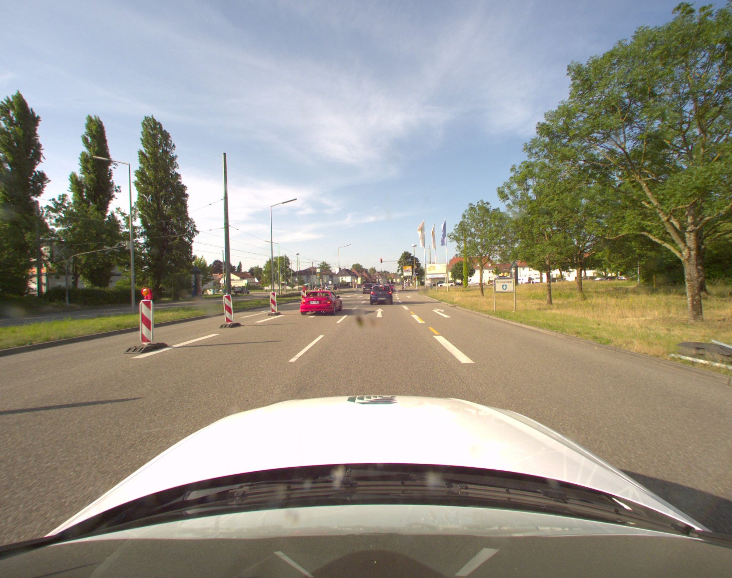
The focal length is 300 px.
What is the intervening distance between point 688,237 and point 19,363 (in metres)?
18.2

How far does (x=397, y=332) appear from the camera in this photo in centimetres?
916

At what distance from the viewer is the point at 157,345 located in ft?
23.7

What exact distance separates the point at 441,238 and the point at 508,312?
32.5 m

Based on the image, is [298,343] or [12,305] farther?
[12,305]

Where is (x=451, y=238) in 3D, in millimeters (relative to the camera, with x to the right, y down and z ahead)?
(8888, -5231, 30527)

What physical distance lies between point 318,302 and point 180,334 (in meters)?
5.80

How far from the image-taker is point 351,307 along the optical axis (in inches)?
774

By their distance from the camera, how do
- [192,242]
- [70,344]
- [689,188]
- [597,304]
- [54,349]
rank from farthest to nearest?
[192,242] > [597,304] > [70,344] > [54,349] > [689,188]

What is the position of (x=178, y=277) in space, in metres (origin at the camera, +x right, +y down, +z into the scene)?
(-27.10, -1.71, 42.81)

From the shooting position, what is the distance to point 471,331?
30.4 feet

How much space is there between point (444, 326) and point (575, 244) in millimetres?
21062

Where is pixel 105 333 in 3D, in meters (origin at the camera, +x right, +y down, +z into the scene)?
(-8.08, 1.36, 9.24)

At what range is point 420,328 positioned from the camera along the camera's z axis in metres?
9.99

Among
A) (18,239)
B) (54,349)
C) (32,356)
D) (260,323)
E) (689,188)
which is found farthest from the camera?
(18,239)

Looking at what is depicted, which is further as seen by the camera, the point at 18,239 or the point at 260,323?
the point at 18,239

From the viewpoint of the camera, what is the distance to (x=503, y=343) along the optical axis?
7.37m

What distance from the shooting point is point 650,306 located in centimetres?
1242

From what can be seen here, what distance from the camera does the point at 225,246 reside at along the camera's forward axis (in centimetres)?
2038

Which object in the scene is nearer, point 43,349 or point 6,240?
point 43,349

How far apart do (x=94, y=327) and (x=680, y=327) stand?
59.5ft

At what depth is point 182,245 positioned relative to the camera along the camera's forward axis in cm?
4997

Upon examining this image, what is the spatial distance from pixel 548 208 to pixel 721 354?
508 inches
